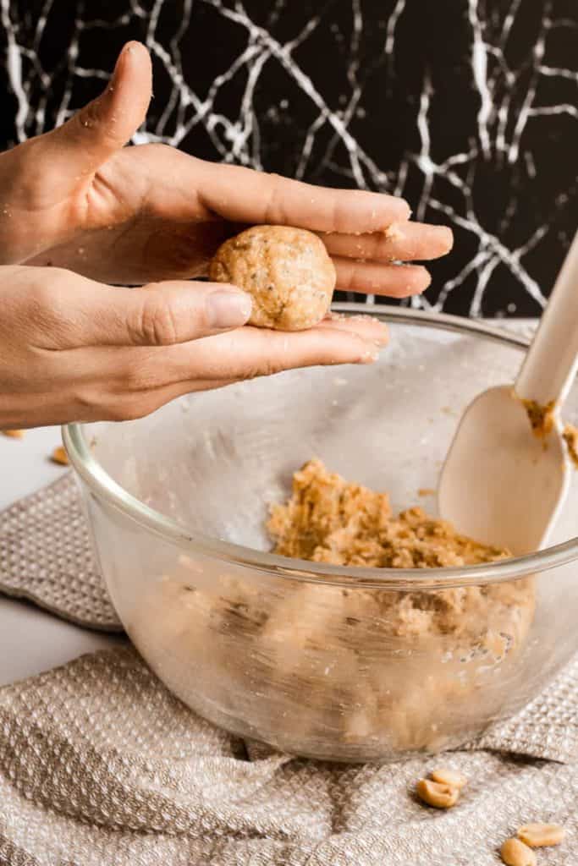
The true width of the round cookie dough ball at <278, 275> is 0.05 metres.
